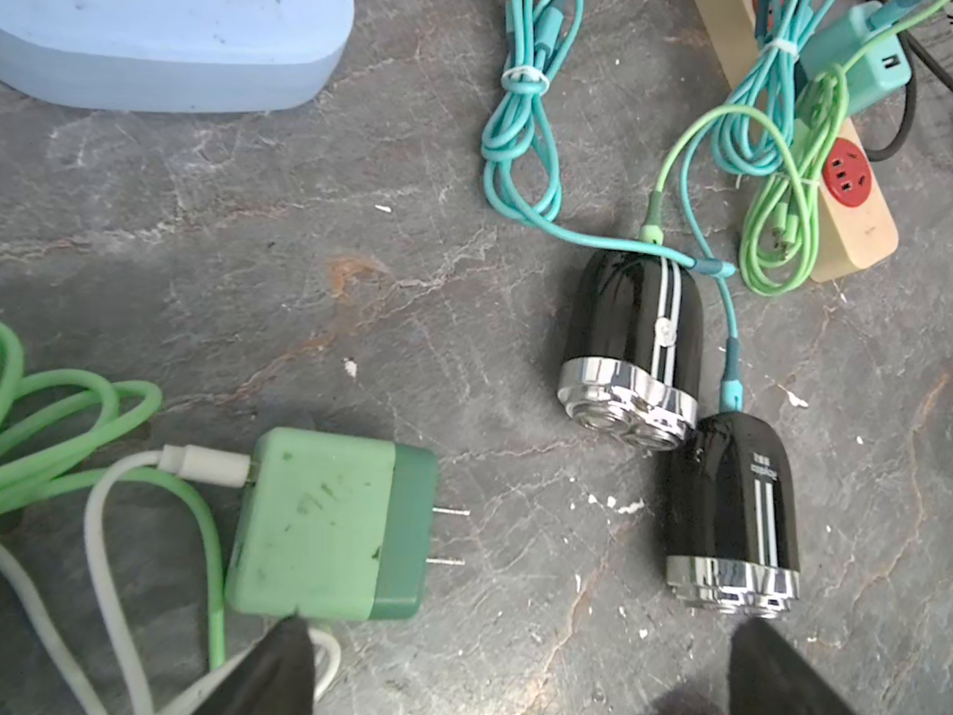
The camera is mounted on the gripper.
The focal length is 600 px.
[request] If the teal plug drifted to the right in the image and the green adapter didn't move, would the two get closer horizontally?
A. yes
B. no
[reply] B. no
[request] If this picture were rotated 90 degrees counterclockwise, which of the teal plug or the green adapter would be further left?
A. the green adapter
B. the teal plug
[reply] B. the teal plug
[request] To slide the teal plug toward the green adapter, which way do I push it, right or left, from the camera's view?
A. left
B. right
[reply] A. left
[request] If someone denied that the green adapter is nearer the camera than the teal plug, would they be right or wrong?
A. right
B. wrong
[reply] B. wrong
